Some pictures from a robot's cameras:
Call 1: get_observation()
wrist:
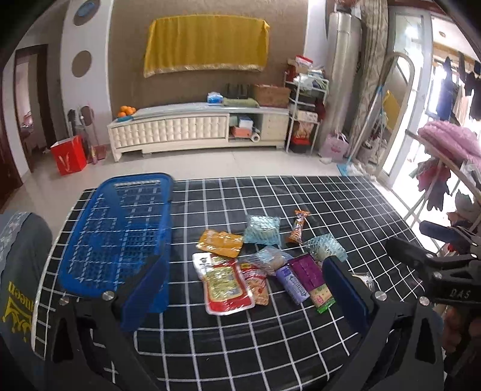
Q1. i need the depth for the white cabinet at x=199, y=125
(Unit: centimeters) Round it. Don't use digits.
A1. One hundred forty-seven centimetres

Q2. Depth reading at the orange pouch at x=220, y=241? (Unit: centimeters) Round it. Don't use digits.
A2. Thirty-eight centimetres

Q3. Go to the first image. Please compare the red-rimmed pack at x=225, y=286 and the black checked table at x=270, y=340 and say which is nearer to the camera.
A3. The black checked table

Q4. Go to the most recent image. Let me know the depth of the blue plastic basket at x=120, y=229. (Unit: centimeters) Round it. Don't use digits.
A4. Thirty-seven centimetres

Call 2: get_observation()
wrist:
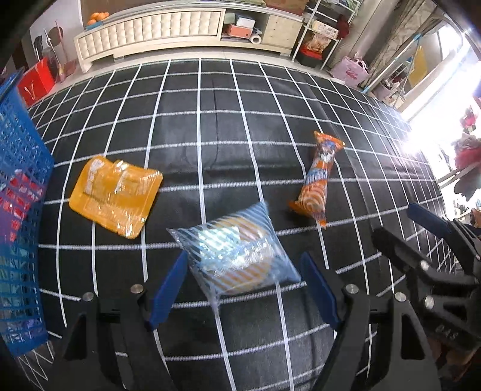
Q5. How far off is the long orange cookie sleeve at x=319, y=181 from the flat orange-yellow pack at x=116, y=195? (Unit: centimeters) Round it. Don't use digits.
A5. Seventeen centimetres

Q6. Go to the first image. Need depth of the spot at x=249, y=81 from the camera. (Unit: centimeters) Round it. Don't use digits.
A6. One hundred fifty-eight centimetres

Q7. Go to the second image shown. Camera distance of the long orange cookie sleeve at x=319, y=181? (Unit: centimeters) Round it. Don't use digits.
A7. Fifteen centimetres

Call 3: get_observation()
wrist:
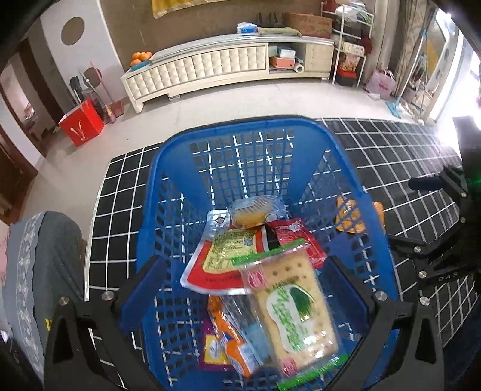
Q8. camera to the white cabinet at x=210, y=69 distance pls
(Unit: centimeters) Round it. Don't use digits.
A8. One hundred nine centimetres

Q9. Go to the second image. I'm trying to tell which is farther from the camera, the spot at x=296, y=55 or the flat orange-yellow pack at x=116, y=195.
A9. The spot at x=296, y=55

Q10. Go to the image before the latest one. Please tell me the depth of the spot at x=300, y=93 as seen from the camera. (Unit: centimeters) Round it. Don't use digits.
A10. Twenty-three centimetres

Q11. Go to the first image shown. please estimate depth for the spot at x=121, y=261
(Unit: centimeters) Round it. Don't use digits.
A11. Thirty-one centimetres

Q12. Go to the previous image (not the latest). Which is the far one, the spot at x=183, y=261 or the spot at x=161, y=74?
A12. The spot at x=161, y=74

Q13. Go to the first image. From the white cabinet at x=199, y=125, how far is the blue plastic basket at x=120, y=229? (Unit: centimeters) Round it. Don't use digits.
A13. One hundred thirty-two centimetres

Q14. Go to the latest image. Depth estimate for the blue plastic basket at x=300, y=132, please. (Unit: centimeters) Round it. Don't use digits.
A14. Seventeen centimetres

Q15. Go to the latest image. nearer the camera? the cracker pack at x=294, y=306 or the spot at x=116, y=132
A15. The cracker pack at x=294, y=306

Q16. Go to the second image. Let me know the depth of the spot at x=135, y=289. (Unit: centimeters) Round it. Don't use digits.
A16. Seven centimetres

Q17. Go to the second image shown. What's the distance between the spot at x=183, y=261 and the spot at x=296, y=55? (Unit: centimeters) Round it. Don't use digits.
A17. One hundred sixty-five centimetres

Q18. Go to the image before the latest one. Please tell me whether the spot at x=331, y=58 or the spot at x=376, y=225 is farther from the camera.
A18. The spot at x=331, y=58

